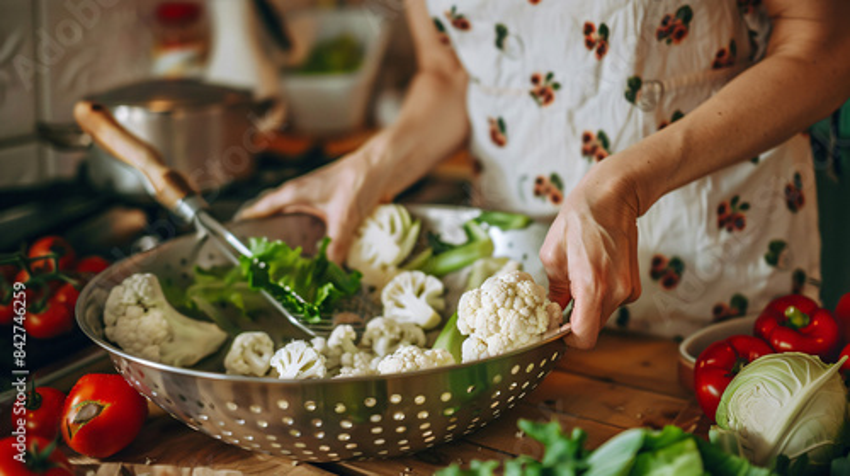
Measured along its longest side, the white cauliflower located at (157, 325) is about 0.1 m.
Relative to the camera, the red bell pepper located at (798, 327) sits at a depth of 1.0 m.
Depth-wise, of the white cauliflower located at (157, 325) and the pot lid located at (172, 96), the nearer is the white cauliflower.
